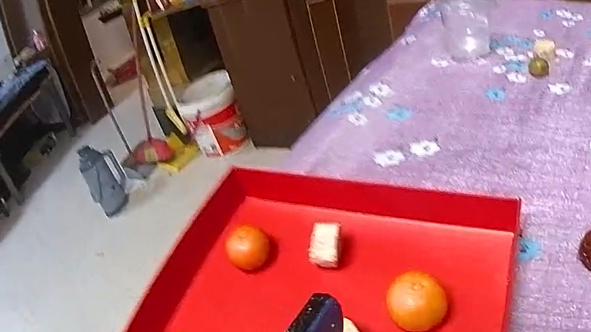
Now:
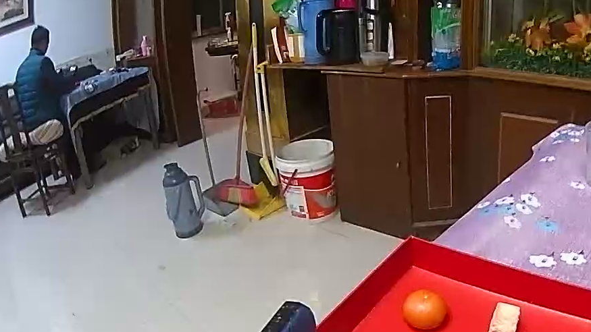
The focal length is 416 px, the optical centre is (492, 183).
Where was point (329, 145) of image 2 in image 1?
[226, 76]
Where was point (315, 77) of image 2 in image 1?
[198, 14]
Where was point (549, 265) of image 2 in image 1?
[396, 162]
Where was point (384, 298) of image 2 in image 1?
[217, 242]
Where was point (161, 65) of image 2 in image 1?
[56, 52]
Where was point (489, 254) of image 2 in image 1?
[328, 161]
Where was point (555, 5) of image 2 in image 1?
out of view
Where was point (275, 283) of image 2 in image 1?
hidden
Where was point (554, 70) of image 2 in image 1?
out of view
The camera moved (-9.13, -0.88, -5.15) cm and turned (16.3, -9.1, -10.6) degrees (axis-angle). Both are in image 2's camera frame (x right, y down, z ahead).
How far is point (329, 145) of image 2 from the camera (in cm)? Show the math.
Match in image 1: (226, 76)
Lens distortion: too large to triangulate
Depth: about 191.1 cm
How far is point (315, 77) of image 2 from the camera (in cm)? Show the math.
Match in image 1: (198, 14)
Lens distortion: too large to triangulate
Depth: about 202.2 cm
